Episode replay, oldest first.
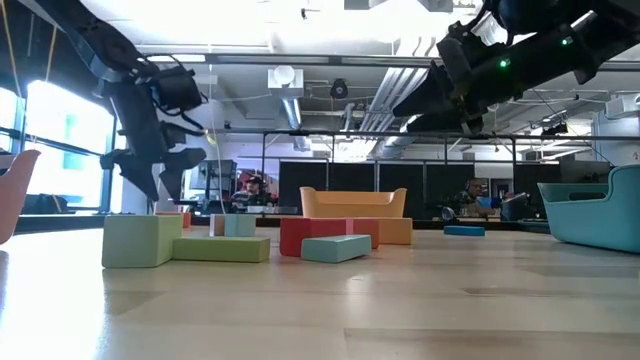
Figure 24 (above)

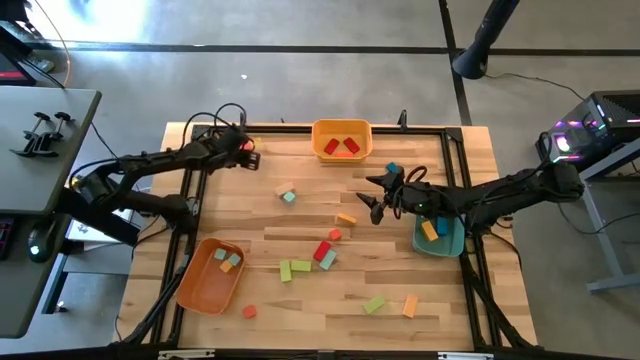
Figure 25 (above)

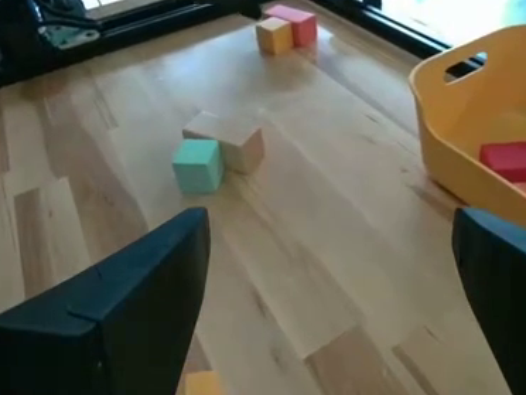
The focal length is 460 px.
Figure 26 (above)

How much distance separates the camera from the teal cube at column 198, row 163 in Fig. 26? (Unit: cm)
34.2 centimetres
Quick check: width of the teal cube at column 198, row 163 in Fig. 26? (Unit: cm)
3.7 centimetres
